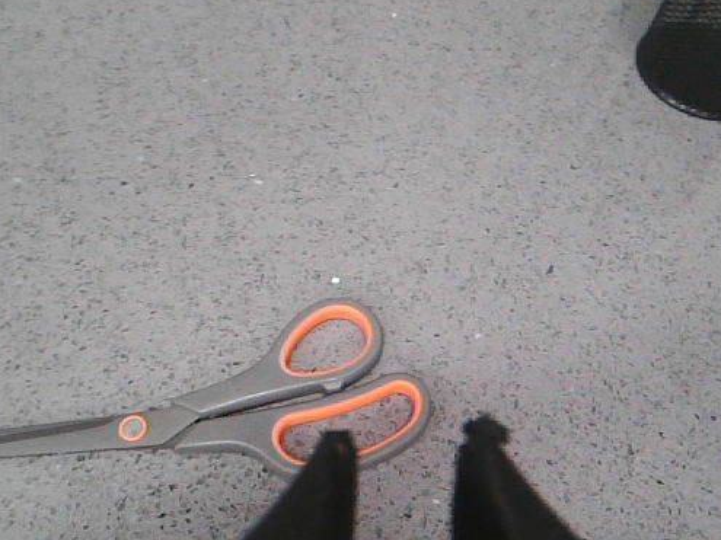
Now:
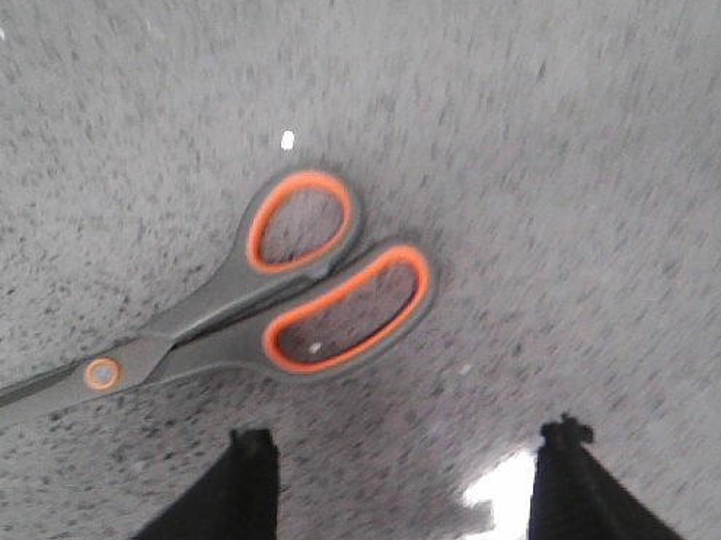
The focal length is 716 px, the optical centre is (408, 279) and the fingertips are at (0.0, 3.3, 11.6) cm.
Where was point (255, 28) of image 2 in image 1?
[332, 195]
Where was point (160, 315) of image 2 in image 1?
[195, 392]
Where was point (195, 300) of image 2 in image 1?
[226, 386]
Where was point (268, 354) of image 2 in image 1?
[274, 444]
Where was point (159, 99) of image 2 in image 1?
[245, 229]
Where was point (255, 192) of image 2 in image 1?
[299, 312]
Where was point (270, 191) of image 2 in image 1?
[311, 313]
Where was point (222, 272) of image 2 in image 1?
[254, 369]
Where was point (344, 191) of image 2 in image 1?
[370, 326]
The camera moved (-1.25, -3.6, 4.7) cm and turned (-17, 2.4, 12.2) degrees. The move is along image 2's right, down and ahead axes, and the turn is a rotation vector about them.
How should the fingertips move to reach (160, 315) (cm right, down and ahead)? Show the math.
Match in image 1: (195, 392)
Lens distortion: small
Corrected for the turn = (195, 392) rotated by (17, -2.4, -12.2) degrees = (171, 226)
Disparity in y = 226 - 315 = -89 px
Pixels from centre = 226 - 279 = -53 px
Depth = (focal length * move down - pixels from centre * move ahead) / disparity = (716 * (-3.6) - (-53) * 4.7) / (-89) = (-2577.6 - (-249.1)) / (-89) = -2328.5 / (-89) = 26.2 cm
Right of the camera = (x - centre x) * depth / focal length = (160 - 408) * 26.2 / 716 = -9.1 cm
Down from the camera = (y - centre y) * depth / focal length = (315 - 279) * 26.2 / 716 = 1.3 cm
From the fingertips = (right, down, depth) - fingertips = (-9.1, 1.3, 26.2) - (0.0, 3.3, 11.6) = (-9.1, -2.0, 14.6) cm
Between the fingers? no
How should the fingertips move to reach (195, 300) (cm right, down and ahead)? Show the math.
Match in image 1: (226, 386)
Lens distortion: small
Corrected for the turn = (226, 386) rotated by (17, -2.4, -12.2) degrees = (200, 213)
Disparity in y = 213 - 300 = -87 px
Pixels from centre = 213 - 279 = -66 px
Depth = (focal length * move down - pixels from centre * move ahead) / disparity = (716 * (-3.6) - (-66) * 4.7) / (-87) = (-2577.6 - (-310.2)) / (-87) = -2267.4 / (-87) = 26.1 cm
Right of the camera = (x - centre x) * depth / focal length = (195 - 408) * 26.1 / 716 = -7.8 cm
Down from the camera = (y - centre y) * depth / focal length = (300 - 279) * 26.1 / 716 = 0.8 cm
From the fingertips = (right, down, depth) - fingertips = (-7.8, 0.8, 26.1) - (0.0, 3.3, 11.6) = (-7.8, -2.5, 14.5) cm
Between the fingers? no
